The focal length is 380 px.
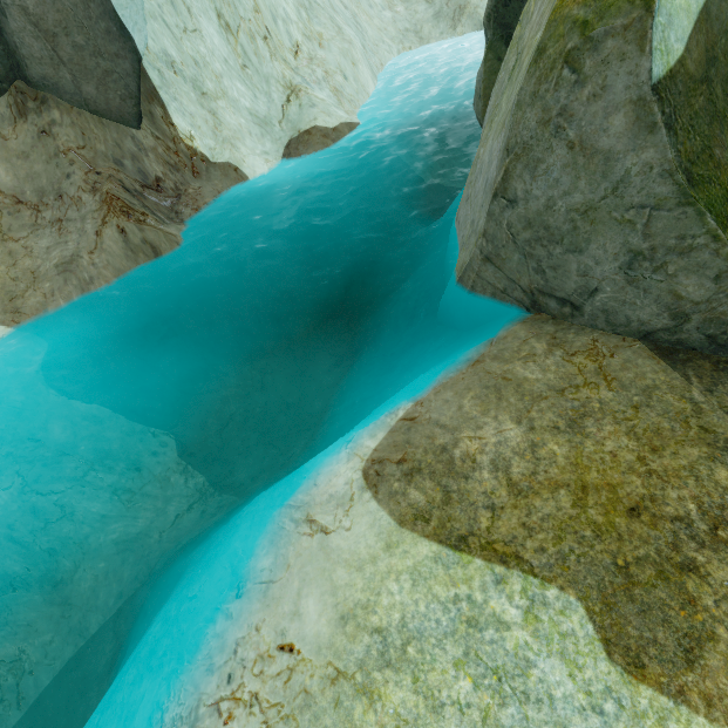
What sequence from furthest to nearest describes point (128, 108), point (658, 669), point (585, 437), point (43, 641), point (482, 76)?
point (128, 108), point (482, 76), point (43, 641), point (585, 437), point (658, 669)

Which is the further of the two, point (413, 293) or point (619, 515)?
point (413, 293)

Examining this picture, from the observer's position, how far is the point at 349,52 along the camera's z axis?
21.2 m

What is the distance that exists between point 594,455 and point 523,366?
1973 mm

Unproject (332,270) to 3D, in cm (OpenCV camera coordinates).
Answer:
(-141, -417, 1669)

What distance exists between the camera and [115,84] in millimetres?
13307

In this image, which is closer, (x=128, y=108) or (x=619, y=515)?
(x=619, y=515)

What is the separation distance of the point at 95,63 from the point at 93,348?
961 cm

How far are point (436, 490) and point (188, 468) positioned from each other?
10287mm

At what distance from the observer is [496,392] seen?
22.3 feet

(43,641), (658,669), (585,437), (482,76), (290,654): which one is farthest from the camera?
(482,76)

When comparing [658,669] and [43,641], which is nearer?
[658,669]

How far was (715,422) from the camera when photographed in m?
5.71

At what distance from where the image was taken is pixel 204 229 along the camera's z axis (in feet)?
50.2

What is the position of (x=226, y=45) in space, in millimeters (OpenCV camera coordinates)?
(-6016, -13983, 16467)

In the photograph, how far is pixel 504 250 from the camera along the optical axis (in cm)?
761

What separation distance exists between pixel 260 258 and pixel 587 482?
47.2 feet

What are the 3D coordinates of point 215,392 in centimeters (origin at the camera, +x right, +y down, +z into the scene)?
(-577, 109, 1452)

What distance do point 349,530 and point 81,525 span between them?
9.92m

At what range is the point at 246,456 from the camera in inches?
527

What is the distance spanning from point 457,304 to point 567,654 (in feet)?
24.2

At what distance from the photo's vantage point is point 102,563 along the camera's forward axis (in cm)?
1093

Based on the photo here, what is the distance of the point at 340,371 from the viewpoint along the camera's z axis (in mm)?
14592
